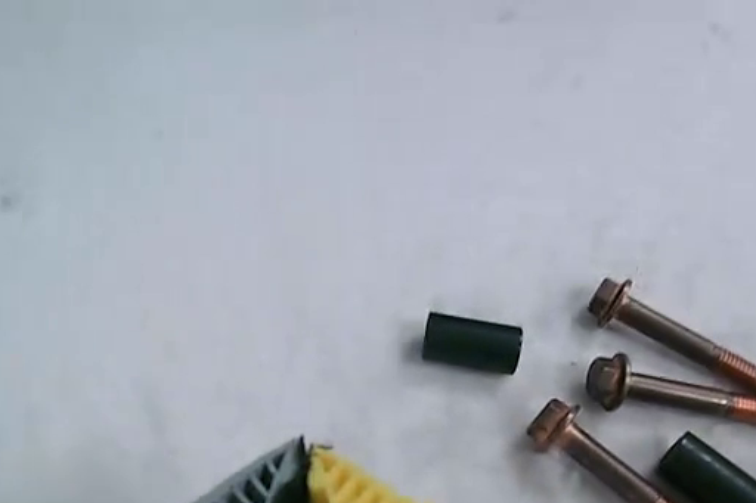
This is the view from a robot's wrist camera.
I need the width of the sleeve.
16 millimeters.

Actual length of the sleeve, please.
31 millimeters.

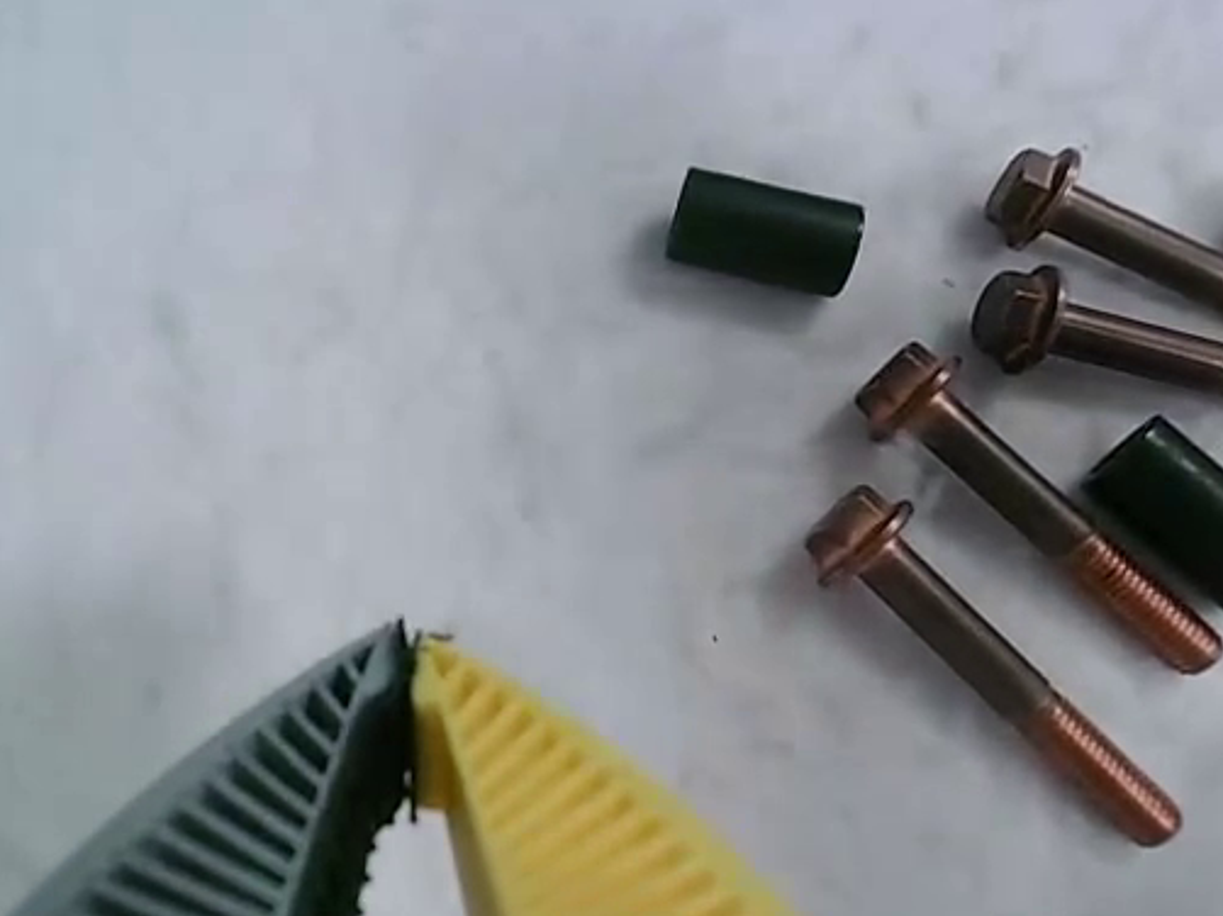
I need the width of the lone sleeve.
16 millimeters.

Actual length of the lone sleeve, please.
31 millimeters.

